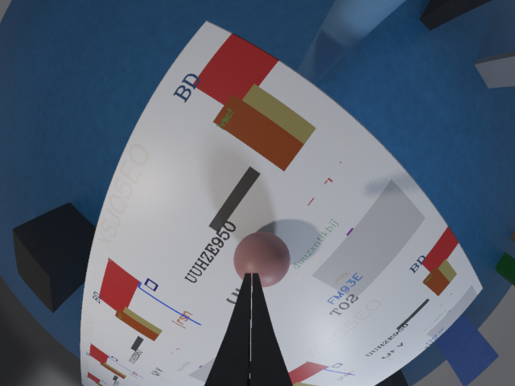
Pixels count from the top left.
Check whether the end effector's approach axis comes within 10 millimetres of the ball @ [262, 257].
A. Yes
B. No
B. No
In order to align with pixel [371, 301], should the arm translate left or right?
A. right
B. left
A. right
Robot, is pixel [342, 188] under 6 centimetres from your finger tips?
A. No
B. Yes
A. No
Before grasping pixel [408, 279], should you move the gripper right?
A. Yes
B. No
A. Yes
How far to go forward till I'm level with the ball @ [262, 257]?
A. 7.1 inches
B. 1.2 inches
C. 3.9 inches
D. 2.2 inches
D. 2.2 inches
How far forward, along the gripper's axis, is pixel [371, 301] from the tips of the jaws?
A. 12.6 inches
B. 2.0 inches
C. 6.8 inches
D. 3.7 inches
D. 3.7 inches
